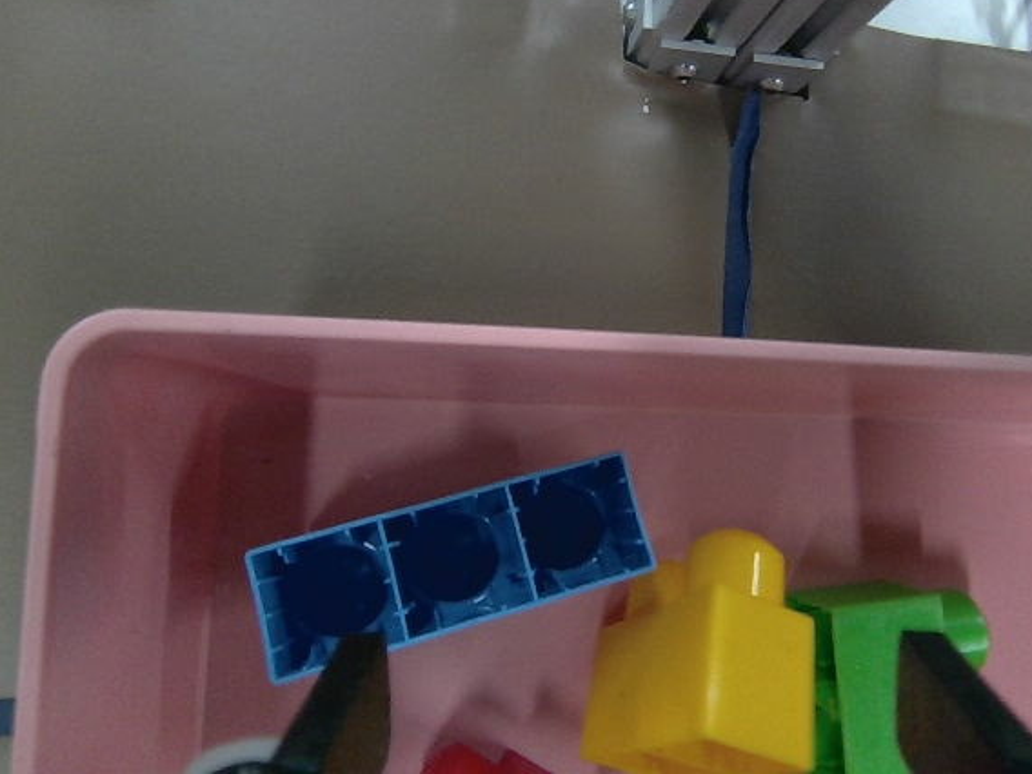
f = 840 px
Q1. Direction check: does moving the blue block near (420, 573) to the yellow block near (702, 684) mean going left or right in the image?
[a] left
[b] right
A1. b

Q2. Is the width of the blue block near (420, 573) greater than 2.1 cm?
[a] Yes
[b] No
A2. a

